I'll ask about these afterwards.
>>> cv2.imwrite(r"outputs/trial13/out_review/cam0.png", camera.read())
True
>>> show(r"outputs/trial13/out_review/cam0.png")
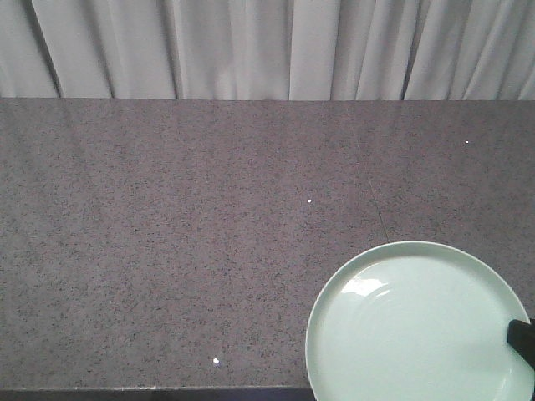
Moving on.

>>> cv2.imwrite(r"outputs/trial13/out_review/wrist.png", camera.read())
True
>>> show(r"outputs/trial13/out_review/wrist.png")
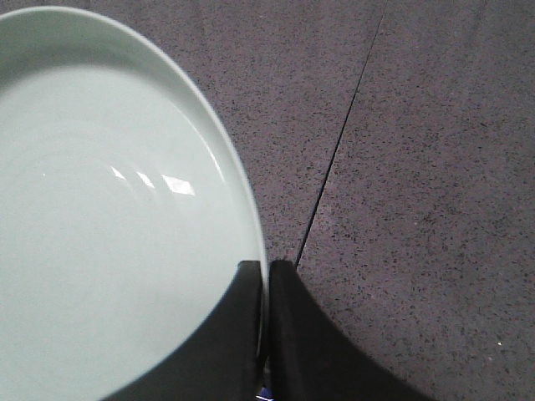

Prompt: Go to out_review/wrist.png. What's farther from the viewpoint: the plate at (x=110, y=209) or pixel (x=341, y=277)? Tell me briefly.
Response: Pixel (x=341, y=277) is further.

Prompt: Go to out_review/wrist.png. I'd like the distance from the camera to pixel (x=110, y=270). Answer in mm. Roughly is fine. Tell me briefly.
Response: Approximately 158 mm.

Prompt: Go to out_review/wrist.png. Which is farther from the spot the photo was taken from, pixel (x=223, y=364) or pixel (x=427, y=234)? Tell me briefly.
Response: The more distant is pixel (x=427, y=234).

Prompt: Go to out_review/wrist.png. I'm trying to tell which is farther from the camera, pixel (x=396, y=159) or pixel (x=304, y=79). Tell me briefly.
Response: Farther: pixel (x=304, y=79)

